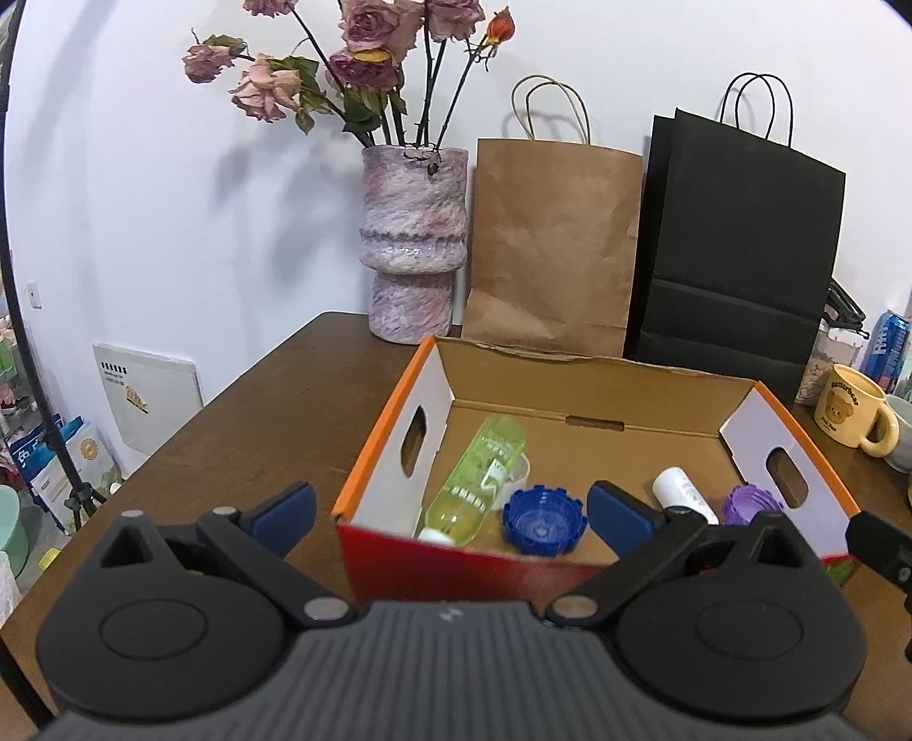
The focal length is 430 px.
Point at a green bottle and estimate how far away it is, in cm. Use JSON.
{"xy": [454, 518], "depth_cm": 22.8}
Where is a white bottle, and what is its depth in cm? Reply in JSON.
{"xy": [672, 487], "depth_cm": 27.2}
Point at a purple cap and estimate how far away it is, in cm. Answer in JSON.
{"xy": [745, 500], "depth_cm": 24.9}
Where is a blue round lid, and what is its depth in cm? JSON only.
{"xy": [546, 523], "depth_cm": 25.6}
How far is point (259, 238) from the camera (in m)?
0.616
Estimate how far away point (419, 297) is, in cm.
49.8
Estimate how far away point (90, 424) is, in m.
0.975
